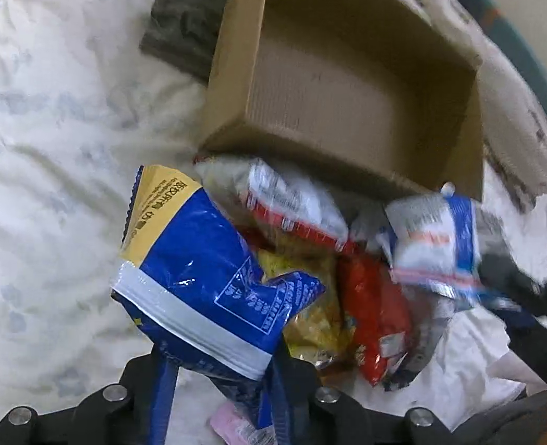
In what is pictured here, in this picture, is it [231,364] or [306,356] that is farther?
[306,356]

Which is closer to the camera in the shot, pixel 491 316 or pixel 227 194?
pixel 227 194

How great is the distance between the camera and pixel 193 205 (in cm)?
9.5

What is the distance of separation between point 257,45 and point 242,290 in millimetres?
144

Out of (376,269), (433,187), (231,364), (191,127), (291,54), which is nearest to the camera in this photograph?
(231,364)

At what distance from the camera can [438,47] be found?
285 millimetres

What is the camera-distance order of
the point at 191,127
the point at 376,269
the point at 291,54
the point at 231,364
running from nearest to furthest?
the point at 231,364 → the point at 376,269 → the point at 191,127 → the point at 291,54

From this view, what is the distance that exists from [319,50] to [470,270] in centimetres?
27.1

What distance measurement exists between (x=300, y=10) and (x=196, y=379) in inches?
13.65

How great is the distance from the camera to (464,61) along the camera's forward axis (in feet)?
0.960

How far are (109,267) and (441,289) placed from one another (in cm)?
19.8

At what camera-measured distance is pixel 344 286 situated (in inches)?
9.18

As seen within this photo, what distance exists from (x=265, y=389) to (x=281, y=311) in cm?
2.8

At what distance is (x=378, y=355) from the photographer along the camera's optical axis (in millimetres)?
196

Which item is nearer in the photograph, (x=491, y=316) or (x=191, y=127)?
(x=191, y=127)

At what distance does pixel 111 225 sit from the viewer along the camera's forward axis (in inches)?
7.85

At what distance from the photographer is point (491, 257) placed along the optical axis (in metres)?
0.156

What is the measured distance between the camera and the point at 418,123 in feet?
1.263

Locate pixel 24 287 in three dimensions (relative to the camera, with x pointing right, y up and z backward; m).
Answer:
(-0.159, -0.039, -0.158)

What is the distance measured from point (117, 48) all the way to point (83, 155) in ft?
0.435

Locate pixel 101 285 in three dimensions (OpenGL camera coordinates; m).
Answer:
(-0.111, -0.040, -0.185)

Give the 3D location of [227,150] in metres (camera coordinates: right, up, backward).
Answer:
(-0.033, 0.053, -0.232)

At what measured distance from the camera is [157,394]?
0.071 metres
